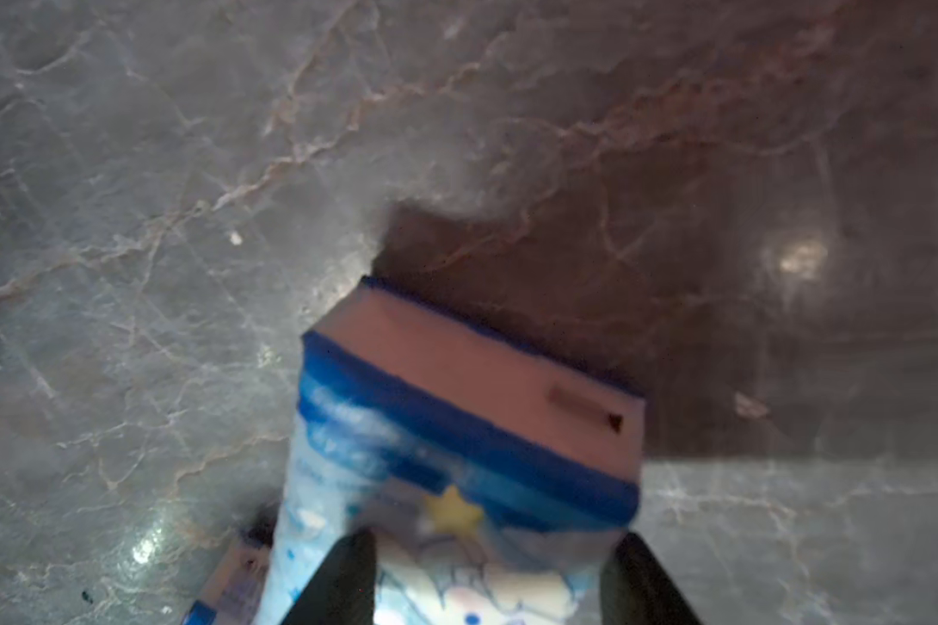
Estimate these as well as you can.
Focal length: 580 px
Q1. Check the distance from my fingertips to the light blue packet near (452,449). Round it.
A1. 1 in

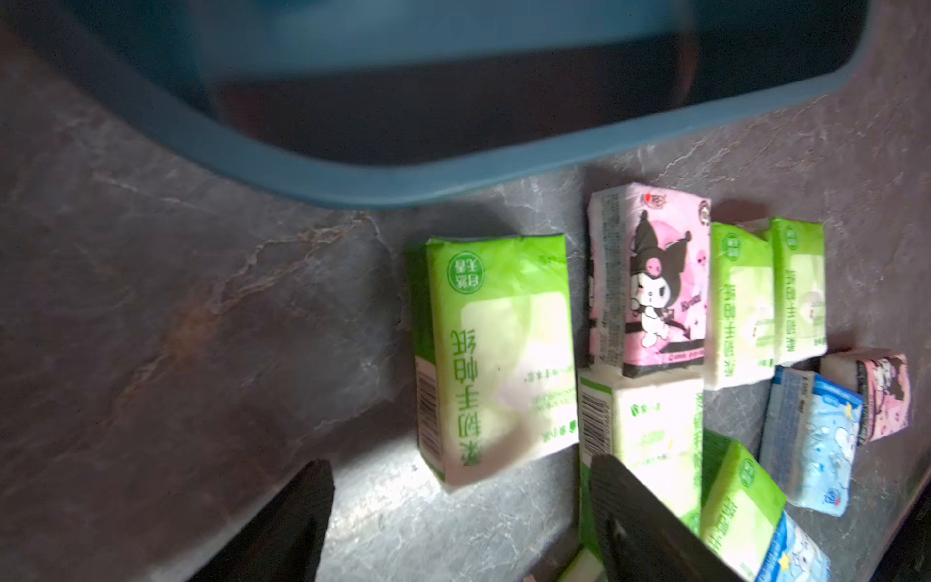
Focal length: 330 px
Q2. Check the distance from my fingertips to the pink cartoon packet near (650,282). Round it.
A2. 4 in

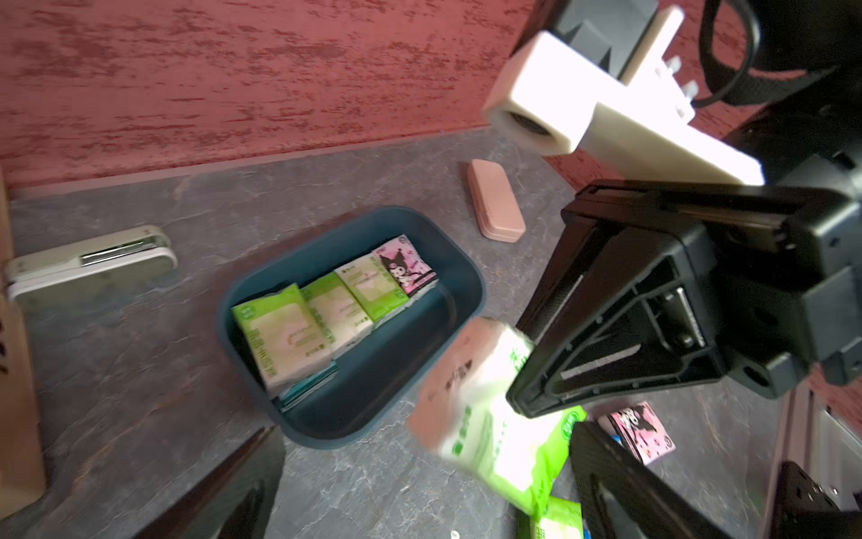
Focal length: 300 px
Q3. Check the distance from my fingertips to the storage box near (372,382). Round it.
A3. 9 in

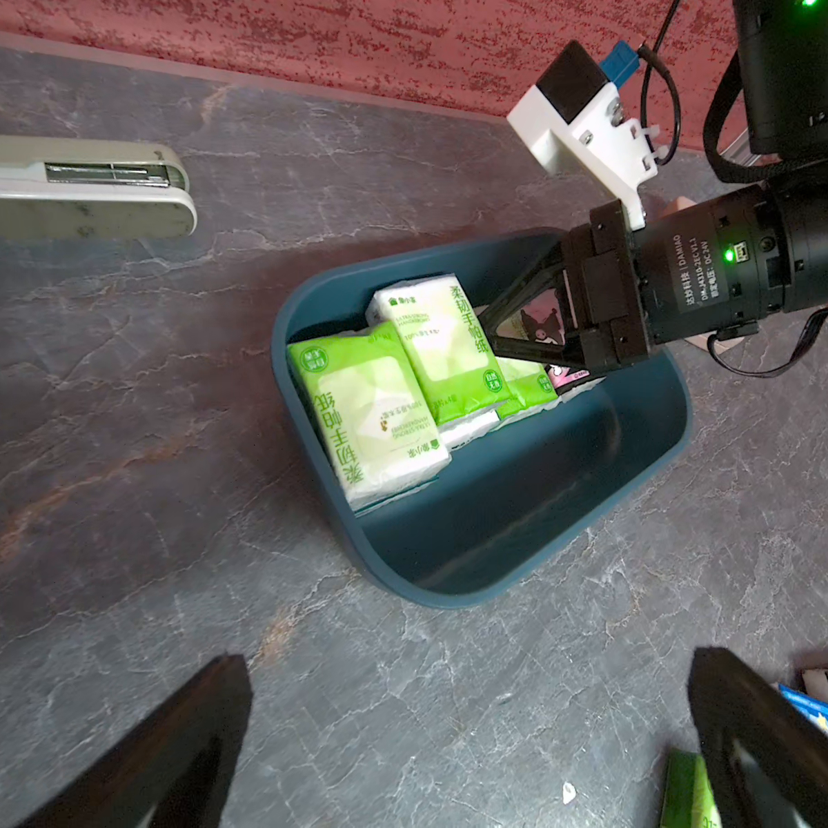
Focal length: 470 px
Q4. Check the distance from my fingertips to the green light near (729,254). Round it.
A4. 7 in

